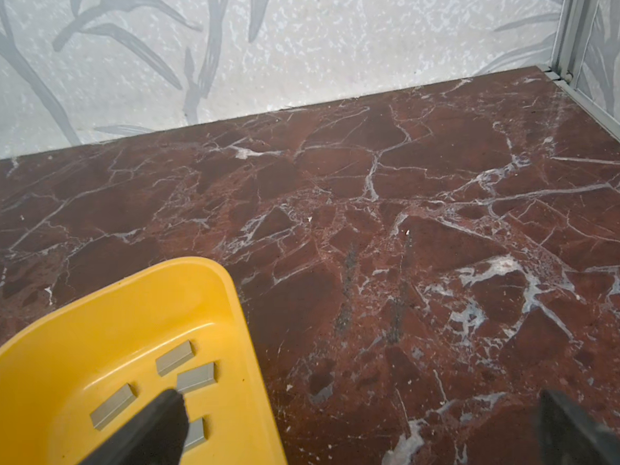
State the distance between the gripper fingertips and the yellow tray seen at [19, 431]. Measure in m.
0.264
